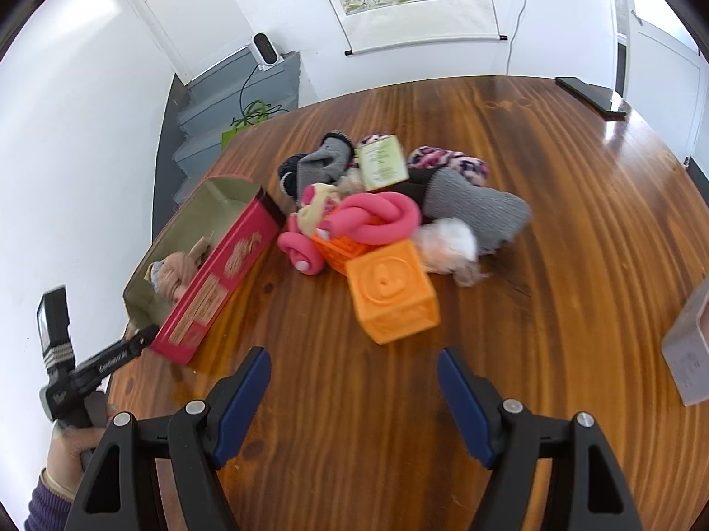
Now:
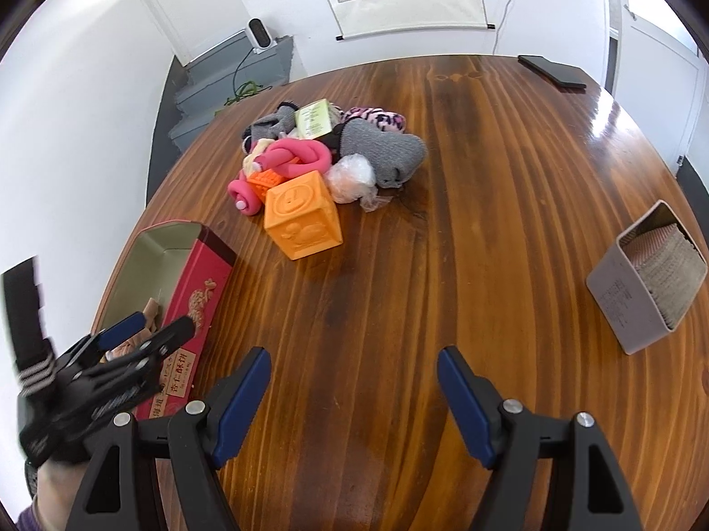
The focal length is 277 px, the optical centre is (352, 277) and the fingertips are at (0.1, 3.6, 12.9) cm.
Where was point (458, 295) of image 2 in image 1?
[567, 381]
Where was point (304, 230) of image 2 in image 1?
[403, 317]
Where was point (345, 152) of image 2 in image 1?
[434, 211]
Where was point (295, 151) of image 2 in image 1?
[375, 211]
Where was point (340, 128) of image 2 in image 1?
[423, 178]
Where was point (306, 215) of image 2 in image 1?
[412, 305]
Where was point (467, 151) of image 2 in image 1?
[550, 205]
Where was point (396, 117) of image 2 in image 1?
[482, 165]
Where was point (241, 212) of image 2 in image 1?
[301, 272]
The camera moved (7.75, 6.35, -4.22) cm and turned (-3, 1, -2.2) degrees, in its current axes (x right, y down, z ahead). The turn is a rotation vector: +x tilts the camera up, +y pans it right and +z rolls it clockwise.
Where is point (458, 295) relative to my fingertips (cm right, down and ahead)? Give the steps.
Match in image 1: (567, 381)
Lens distortion: too large to triangulate
Depth ~ 20.4 cm
Right of the camera ~ 8.2 cm
Down from the camera ~ 1.4 cm
From the fingertips = (right, down, depth) - fingertips = (8.2, 1.4, 20.4) - (0.1, 3.6, 12.9) = (8.1, -2.2, 7.5) cm
If I closed now, would that point be between the fingertips? no
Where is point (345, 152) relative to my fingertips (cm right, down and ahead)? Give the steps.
Match in image 1: (434, 211)
Lens distortion: small
With the camera's turn undone = (434, 211) rotated by (3, -1, 2.2) degrees = (433, 199)
Shift in x = 433 - 345 = 88 px
Pixels from centre = 433 - 352 = 81 px
Depth = (focal length * move right - pixels from centre * move ahead) / shift = (277 * 7.75 - 81 * (-4.22)) / 88 = (2146.75 - (-341.82)) / 88 = 2488.57 / 88 = 28.3 cm
Right of the camera ~ -0.9 cm
Down from the camera ~ -13.7 cm
From the fingertips = (right, down, depth) - fingertips = (-0.9, -13.7, 28.3) - (0.1, 3.6, 12.9) = (-1.0, -17.3, 15.4) cm
If I closed now, would that point be between the fingertips? no
